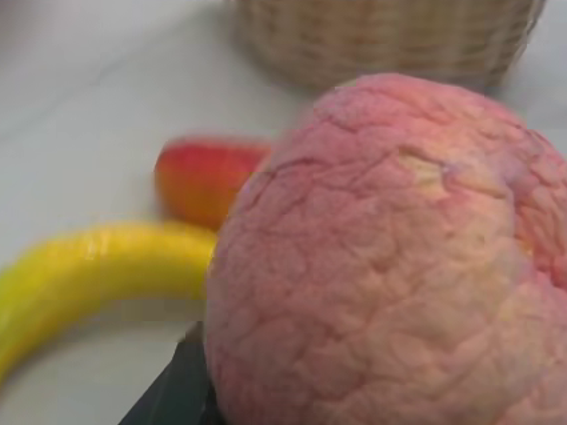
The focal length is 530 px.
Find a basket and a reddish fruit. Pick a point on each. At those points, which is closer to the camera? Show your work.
Basket: pixel (330, 21), depth ≈ 27.4 cm
Reddish fruit: pixel (199, 175), depth ≈ 21.5 cm
Depths: 21.5 < 27.4
Closer to the camera: reddish fruit
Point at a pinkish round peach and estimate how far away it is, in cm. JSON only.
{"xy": [407, 345], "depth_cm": 5.4}
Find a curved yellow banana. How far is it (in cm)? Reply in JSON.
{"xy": [71, 275], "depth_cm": 19.2}
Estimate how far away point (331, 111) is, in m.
0.068
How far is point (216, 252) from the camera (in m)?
0.071
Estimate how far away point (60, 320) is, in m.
0.197
